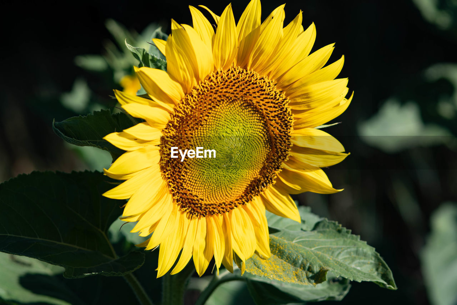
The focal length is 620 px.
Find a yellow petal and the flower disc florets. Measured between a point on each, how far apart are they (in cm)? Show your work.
Yellow petal: pixel (284, 45), depth: about 48.2 cm
Flower disc florets: pixel (234, 138), depth: about 49.6 cm
Gap in the image plane: about 8.1 cm
Depth gap = 49.6 - 48.2 = 1.4 cm
Straight-line distance = sqrt(gap in the image plane^2 + depth gap^2) = sqrt(8.1^2 + 1.4^2) = 8.2 cm
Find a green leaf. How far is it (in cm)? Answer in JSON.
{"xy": [319, 254], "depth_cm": 50.8}
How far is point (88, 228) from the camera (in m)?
0.53
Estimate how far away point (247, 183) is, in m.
0.52
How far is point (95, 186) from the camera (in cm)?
53.8
